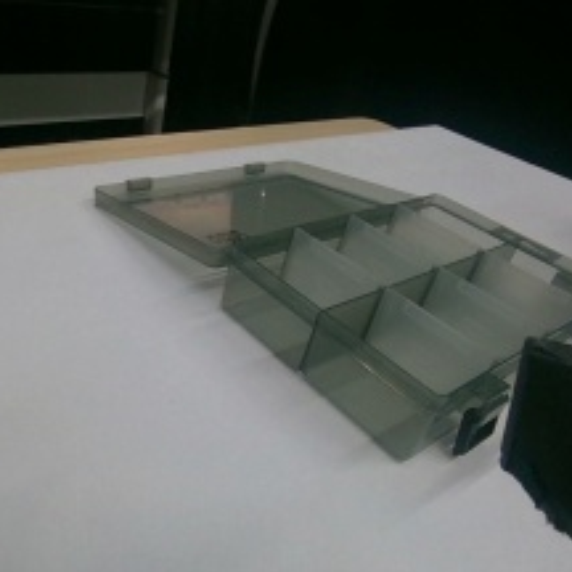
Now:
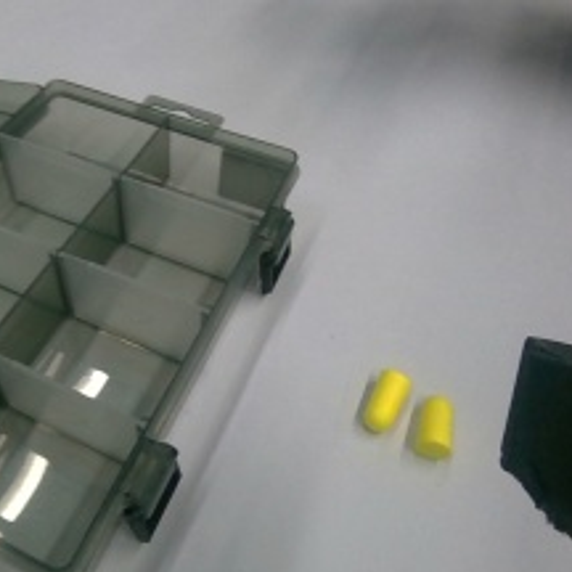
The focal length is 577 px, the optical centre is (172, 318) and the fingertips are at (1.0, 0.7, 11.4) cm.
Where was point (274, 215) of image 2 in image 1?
out of view
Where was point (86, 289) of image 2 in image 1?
[445, 294]
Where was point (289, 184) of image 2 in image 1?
out of view
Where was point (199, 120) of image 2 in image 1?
[541, 251]
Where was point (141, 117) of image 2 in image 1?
[495, 234]
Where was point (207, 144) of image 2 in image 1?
[546, 264]
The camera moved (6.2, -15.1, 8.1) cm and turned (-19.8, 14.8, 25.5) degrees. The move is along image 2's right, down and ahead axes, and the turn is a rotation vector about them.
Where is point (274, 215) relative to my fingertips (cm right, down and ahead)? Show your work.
Same point in image 1: out of view, so can't triangulate
Estimated depth ≈ 24.2 cm
Right of the camera = (x − centre x) × depth / focal length = (274 − 172) × 24.2 / 577 = 4.3 cm
Down from the camera = (y − centre y) × depth / focal length = (215 − 318) × 24.2 / 577 = -4.3 cm
From the fingertips = (right, down, depth) − fingertips = (4.3, -4.3, 24.2) − (1.0, 0.7, 11.4) = (3.3, -5.0, 12.8) cm
Between the fingers? no
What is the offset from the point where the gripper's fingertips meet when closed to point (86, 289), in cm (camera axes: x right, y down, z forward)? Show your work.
Same point in image 1: (445, 294)
Lens distortion: small
Corrected for the turn = (445, 294) rotated by (19.8, -14.8, -25.5) degrees = (220, 9)
Parallax in y = 9 − 289 = -280 px
Pixels from centre = 9 − 318 = -309 px
Depth = (focal length × move down − pixels from centre × move ahead) / parallax = (577 × (-15.1) − (-309) × 8.1) / (-280) = (-8712.7 − (-2502.9)) / (-280) = -6209.8 / (-280) = 22.2 cm
Right of the camera = (x − centre x) × depth / focal length = (86 − 172) × 22.2 / 577 = -3.3 cm
Down from the camera = (y − centre y) × depth / focal length = (289 − 318) × 22.2 / 577 = -1.1 cm
From the fingertips = (right, down, depth) − fingertips = (-3.3, -1.1, 22.2) − (1.0, 0.7, 11.4) = (-4.3, -1.8, 10.8) cm
Between the fingers? no
